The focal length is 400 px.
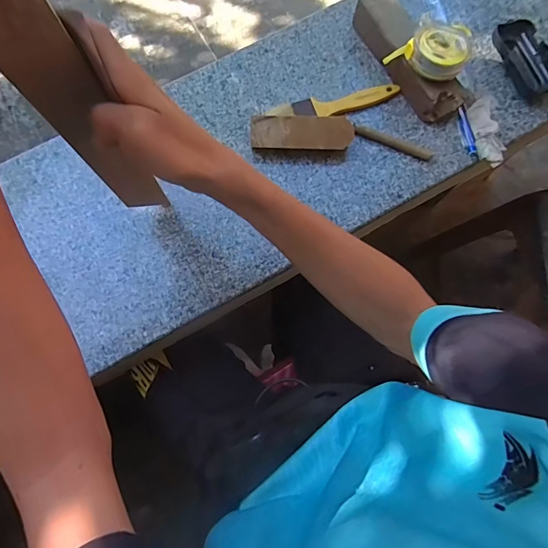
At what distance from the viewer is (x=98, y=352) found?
44.6 centimetres

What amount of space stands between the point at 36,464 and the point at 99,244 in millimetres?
310

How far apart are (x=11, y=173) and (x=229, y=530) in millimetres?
475

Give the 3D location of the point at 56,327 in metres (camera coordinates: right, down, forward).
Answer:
(-0.128, 0.031, 0.232)

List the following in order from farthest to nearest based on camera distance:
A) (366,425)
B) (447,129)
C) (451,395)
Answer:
(447,129), (366,425), (451,395)

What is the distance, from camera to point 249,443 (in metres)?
0.44

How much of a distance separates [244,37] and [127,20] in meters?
0.48

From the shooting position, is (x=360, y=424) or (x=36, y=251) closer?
(x=360, y=424)

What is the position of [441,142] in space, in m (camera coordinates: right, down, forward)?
(0.211, -0.168, 0.506)

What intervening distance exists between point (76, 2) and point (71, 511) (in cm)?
194.6

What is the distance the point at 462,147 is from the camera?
503mm

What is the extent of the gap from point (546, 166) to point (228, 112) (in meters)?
1.11

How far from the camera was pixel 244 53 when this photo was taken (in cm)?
53.2

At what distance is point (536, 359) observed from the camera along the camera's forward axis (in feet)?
0.83

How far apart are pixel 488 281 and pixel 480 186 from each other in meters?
0.30

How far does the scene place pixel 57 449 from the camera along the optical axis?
217 mm

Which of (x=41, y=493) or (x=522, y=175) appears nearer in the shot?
(x=41, y=493)

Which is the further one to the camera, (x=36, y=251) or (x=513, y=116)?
(x=513, y=116)

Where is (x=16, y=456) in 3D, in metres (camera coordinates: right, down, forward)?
(-0.134, 0.094, 0.208)

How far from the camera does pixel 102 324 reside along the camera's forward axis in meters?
0.45

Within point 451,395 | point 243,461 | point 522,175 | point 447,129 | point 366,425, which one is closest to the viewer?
point 451,395

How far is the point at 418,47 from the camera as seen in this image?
0.46 meters

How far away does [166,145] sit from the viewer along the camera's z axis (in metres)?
0.23
